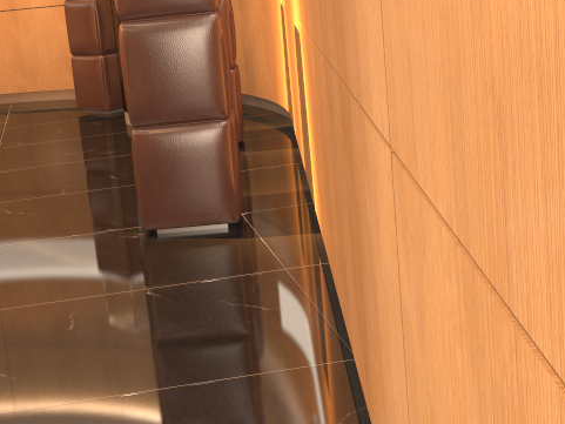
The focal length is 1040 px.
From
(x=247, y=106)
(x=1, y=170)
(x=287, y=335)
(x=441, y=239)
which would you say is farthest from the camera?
(x=247, y=106)

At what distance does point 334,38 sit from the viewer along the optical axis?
2611mm

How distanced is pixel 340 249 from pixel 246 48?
5.47 meters

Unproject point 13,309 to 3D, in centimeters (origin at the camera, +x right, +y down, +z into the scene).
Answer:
(-104, 38, 399)

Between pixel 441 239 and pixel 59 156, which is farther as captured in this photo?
pixel 59 156

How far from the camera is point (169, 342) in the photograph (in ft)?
11.5

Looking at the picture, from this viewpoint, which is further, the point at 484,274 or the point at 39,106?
the point at 39,106

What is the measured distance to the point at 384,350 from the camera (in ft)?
6.81

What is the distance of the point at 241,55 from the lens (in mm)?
8545

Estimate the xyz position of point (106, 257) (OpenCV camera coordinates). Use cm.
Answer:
(-78, 20, 459)

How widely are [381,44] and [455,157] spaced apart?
23.0 inches

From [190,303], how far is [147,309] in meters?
0.16

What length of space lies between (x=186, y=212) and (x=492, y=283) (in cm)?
389

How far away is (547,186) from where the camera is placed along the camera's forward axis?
755mm

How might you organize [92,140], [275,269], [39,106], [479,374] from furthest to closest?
[39,106] → [92,140] → [275,269] → [479,374]

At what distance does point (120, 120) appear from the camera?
8.56 m

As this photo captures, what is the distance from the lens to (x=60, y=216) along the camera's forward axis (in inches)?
213

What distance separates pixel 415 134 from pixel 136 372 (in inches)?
82.5

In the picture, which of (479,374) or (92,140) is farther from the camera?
(92,140)

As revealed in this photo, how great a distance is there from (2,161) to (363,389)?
499cm

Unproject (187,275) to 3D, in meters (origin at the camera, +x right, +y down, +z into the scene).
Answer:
(-0.39, 0.26, 4.24)

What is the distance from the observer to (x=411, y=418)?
1729 millimetres

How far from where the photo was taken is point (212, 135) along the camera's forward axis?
4734 mm
